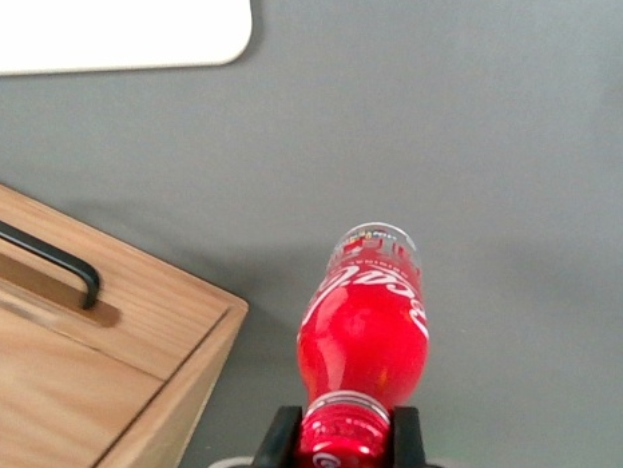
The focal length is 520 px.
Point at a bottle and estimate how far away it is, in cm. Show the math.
Location: (364, 332)
Endpoints: (296, 353), (413, 388)
Size in pixels = sqrt((413 - 296)^2 + (388 - 353)^2) = 122 px
Physical size: about 4.4 cm
Depth = focal length * physical size / size in pixels = 520 * 4.4 / 122 = 18.8 cm
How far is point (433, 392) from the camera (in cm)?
55.5
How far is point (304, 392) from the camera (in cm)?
56.1
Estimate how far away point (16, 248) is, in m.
0.40
